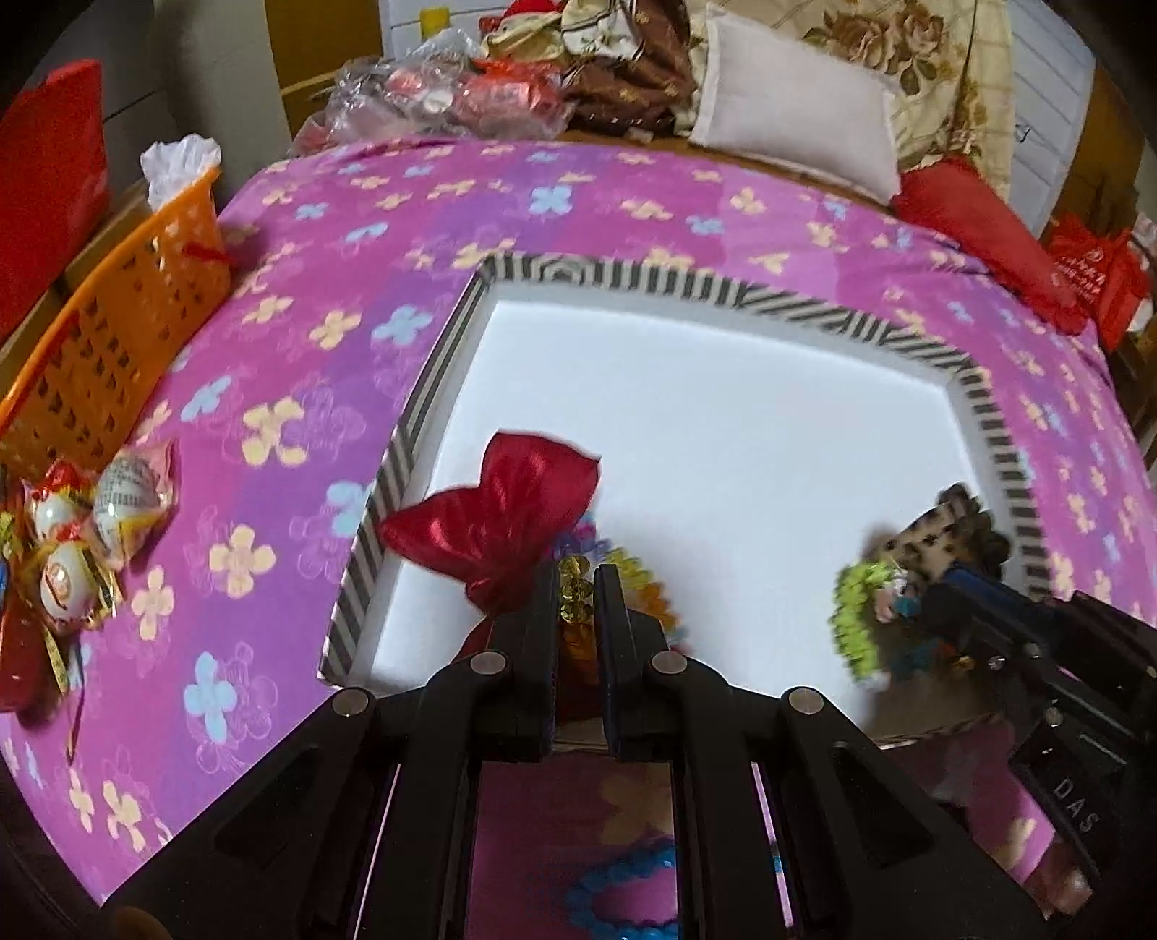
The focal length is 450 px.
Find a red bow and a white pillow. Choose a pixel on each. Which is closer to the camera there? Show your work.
Red bow: pixel (488, 533), depth: about 15.7 cm
White pillow: pixel (805, 125), depth: about 49.9 cm
Comparison: 15.7 < 49.9
Closer: red bow
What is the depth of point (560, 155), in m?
0.42
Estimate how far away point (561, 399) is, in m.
0.22
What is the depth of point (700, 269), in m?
0.29
